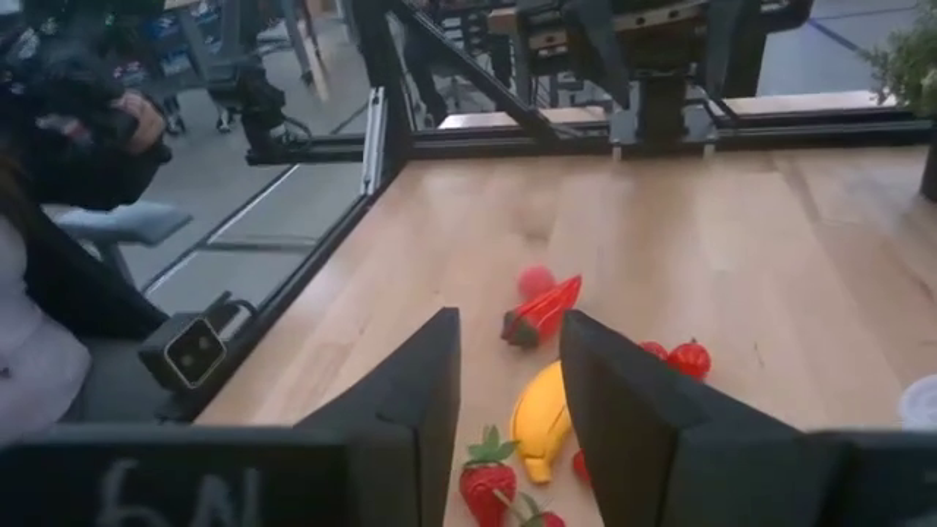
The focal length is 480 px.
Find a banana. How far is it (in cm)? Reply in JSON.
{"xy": [542, 425], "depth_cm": 28.3}
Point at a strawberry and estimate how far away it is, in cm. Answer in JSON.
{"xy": [489, 477], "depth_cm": 25.9}
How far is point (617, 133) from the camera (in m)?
0.618
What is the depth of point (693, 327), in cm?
36.3
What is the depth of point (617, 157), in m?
0.621
